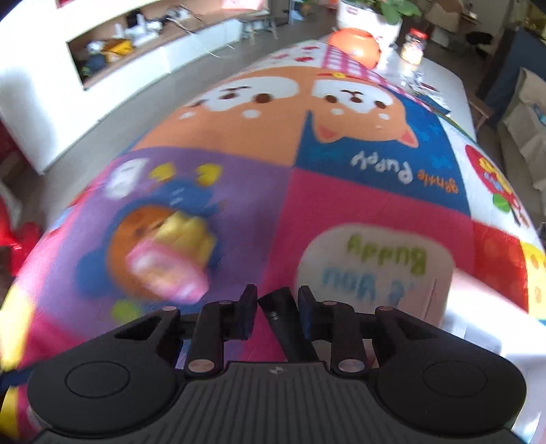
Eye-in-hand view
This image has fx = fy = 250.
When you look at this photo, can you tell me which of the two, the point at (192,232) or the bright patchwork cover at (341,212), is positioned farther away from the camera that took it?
The bright patchwork cover at (341,212) is deeper.

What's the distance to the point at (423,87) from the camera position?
I'd say 23.6 inches.

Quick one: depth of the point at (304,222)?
8.0 inches.

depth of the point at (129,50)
Roughly 40.8 inches.

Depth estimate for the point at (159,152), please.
The camera is 8.9 inches from the point at (159,152).

